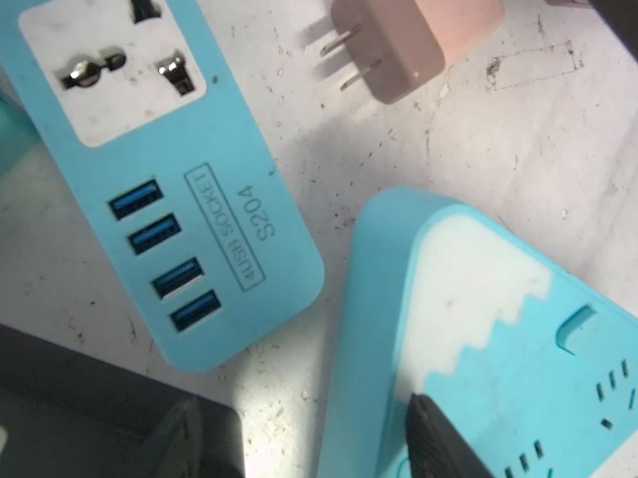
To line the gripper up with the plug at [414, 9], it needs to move 1.4 in to the right.
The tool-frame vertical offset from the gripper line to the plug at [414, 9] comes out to 3.5 in up.
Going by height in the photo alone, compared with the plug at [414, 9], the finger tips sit lower.
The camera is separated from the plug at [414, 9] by 4.6 in.
